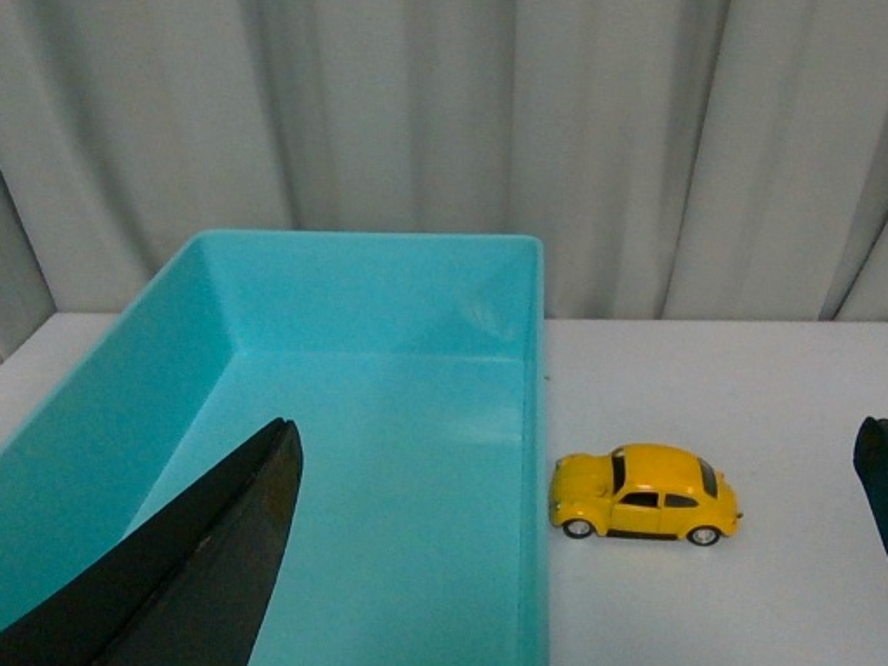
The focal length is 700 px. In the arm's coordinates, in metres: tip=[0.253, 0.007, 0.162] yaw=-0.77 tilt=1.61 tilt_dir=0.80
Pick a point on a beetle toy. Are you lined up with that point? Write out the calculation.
Beetle toy: pixel (645, 492)
Spot straight below the gripper: below the image
Error right in the image ≈ 0.073 m
Error up in the image ≈ 0.202 m
Image right, in the arm's axes = (cos(yaw), sin(yaw)) = (cos(-0.77), sin(-0.77)) = (0.718, -0.696)
Image up, in the arm's axes = (-sin(yaw), cos(yaw)) = (0.696, 0.718)
Move = error right × image right + error up × image up = 0.073 × (0.718, -0.696) + 0.202 × (0.696, 0.718) = (0.193, 0.094) m
Target = tip + move = (0.253, 0.007) + (0.193, 0.094) = (0.446, 0.101) m
Distance to move = √(0.193² + 0.094²) = 0.215 m
Lined up (within 0.02 m)? 0.215 ≥ 0.02, so no
